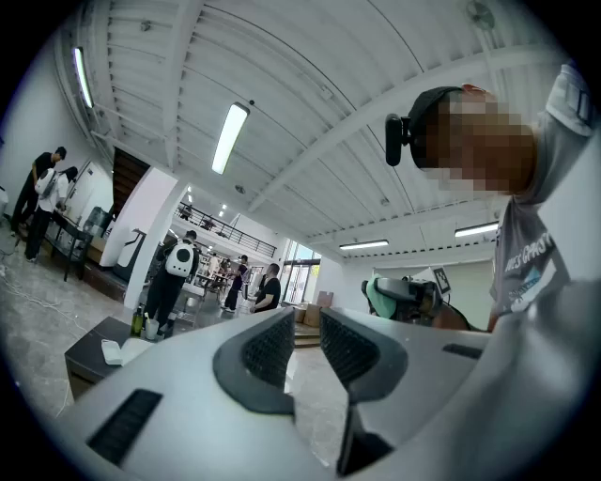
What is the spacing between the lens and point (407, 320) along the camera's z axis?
0.221 metres

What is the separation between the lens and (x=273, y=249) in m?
5.749

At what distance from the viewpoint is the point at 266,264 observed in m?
5.533

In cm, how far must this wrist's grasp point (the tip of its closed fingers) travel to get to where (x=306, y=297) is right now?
560.7

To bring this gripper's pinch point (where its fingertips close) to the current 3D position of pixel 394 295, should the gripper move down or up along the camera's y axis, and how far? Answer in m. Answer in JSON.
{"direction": "down", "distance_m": 0.042}

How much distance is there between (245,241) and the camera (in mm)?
5123

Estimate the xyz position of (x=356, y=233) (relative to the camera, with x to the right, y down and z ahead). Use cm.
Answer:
(117.7, -12.7, 298.0)

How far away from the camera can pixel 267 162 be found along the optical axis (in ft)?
6.330

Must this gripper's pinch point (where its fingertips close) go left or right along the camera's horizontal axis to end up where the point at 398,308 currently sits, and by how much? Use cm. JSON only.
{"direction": "right", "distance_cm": 17.6}

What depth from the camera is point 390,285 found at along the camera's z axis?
8.28 inches

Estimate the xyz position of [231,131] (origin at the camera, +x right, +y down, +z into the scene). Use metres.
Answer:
(-0.746, -1.141, 1.186)

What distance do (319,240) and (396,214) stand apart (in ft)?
6.601

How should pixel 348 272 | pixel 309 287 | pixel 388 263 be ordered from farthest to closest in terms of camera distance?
pixel 309 287 → pixel 348 272 → pixel 388 263

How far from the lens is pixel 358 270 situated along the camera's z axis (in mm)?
4495

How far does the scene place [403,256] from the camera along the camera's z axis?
11.903ft

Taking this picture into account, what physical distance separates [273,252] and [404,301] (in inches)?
224.47

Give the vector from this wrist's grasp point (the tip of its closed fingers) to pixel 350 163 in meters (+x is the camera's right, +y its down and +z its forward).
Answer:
(0.609, -1.019, 1.528)

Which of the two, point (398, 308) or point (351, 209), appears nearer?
point (398, 308)

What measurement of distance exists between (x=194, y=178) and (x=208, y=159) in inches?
27.95

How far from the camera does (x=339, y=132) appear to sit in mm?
1177

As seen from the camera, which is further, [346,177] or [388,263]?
[388,263]

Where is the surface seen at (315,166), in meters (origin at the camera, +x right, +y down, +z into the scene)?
(0.187, -1.002, 1.825)

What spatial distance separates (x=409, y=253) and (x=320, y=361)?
361.2cm

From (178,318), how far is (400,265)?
17.752 feet

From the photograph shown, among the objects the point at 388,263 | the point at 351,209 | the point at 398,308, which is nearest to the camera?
the point at 398,308

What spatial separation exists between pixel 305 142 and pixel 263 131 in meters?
0.541

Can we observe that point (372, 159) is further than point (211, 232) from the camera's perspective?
No
